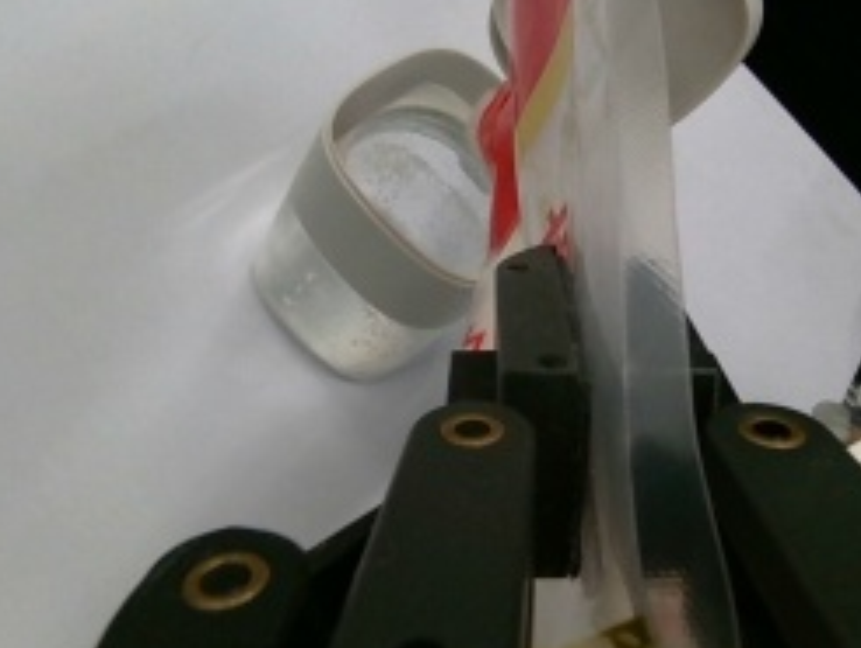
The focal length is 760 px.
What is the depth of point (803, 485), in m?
0.067
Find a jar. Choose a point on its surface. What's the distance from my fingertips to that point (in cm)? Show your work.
Where the fingertips would meet: at (564, 314), depth ~ 11.2 cm
Jar: at (397, 232), depth ~ 21.1 cm
Forward = object depth - fingertip depth = 21.1 - 11.2 = 9.9 cm
Right of the fingertips ~ -3.8 cm
Down from the fingertips ~ -2.1 cm
Total distance = sqrt(forward**2 + right**2 + down**2) = sqrt(9.9**2 + (-3.8)**2 + (-2.1)**2) = 10.8 cm
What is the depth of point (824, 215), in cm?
47.9
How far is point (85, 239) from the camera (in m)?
0.272
